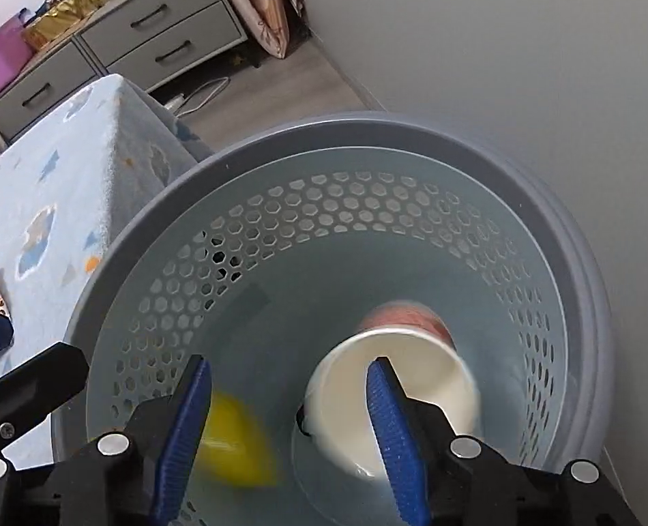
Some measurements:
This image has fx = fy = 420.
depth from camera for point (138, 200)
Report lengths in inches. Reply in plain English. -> The estimated depth of point (138, 200) from the camera is 14.5 inches.
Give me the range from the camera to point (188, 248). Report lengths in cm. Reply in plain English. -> Relative to the camera, point (188, 248) sits at a depth of 25.9 centimetres.
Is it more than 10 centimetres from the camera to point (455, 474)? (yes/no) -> No.
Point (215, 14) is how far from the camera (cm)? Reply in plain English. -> The camera is separated from point (215, 14) by 112.3 centimetres.
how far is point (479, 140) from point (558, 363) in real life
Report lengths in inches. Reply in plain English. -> Straight-line distance, point (558, 363) to point (479, 140): 4.1 inches.
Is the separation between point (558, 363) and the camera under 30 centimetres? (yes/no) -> Yes.
